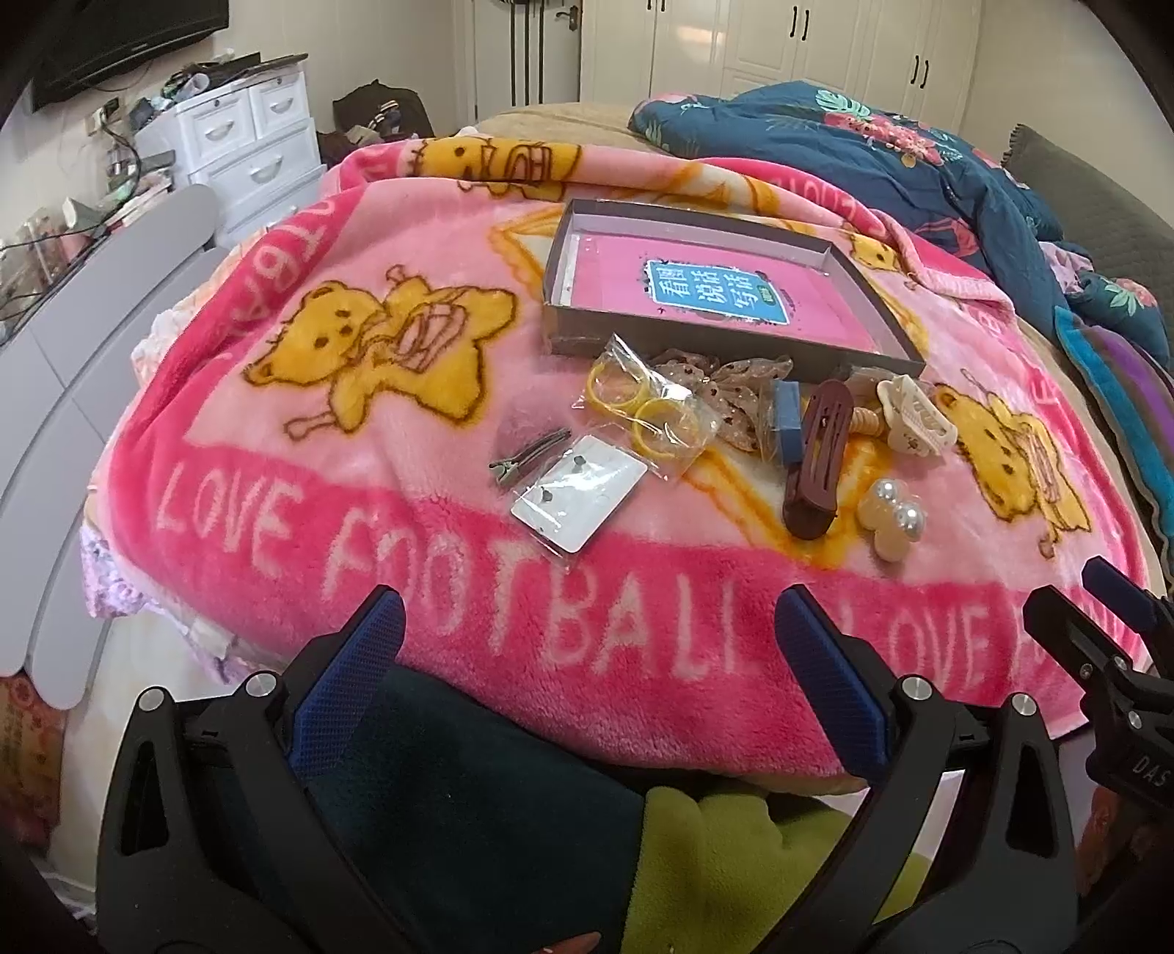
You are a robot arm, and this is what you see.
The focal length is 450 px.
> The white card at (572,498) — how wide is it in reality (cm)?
About 3.9 cm.
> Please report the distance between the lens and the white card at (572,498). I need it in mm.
About 220 mm.
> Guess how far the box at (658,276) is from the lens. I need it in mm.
About 381 mm.
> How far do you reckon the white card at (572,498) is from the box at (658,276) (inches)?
About 10.2 in.
